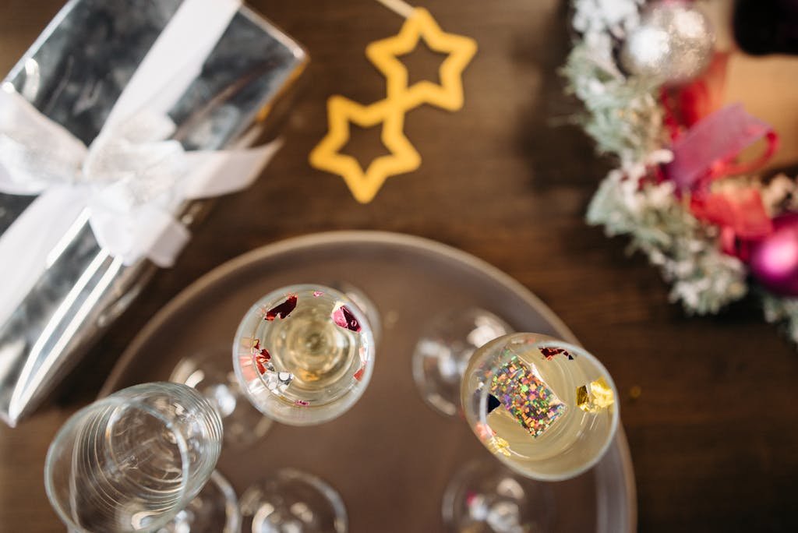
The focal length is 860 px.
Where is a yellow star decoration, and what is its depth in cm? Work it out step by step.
Location: (393, 105)
Endpoints: (341, 175), (445, 33)
Span in pixels = sqrt((445 - 341)^2 + (175 - 33)^2) = 176 px
Actual span: about 9.6 cm
Depth = focal length * actual span / span in pixels = 860 * 9.6 / 176 = 46.9 cm
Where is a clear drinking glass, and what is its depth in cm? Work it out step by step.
Location: (541, 404)
Endpoints: (471, 360), (606, 447)
Span in pixels = sqrt((606 - 471)^2 + (447 - 360)^2) = 161 px
Actual span: about 7.0 cm
Depth = focal length * actual span / span in pixels = 860 * 7.0 / 161 = 37.4 cm
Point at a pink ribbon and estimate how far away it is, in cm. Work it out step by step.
Location: (718, 147)
Endpoints: (665, 173), (767, 124)
Span in pixels = sqrt((767 - 665)^2 + (173 - 124)^2) = 113 px
Actual span: about 5.8 cm
Depth = focal length * actual span / span in pixels = 860 * 5.8 / 113 = 44.1 cm
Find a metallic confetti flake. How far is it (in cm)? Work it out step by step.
Location: (527, 397)
Endpoints: (500, 367), (551, 425)
Span in pixels = sqrt((551 - 500)^2 + (425 - 367)^2) = 77 px
Actual span: about 3.4 cm
Depth = focal length * actual span / span in pixels = 860 * 3.4 / 77 = 38.0 cm
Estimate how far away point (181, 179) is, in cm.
41.2
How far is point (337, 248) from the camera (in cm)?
44.0
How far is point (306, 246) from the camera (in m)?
0.436
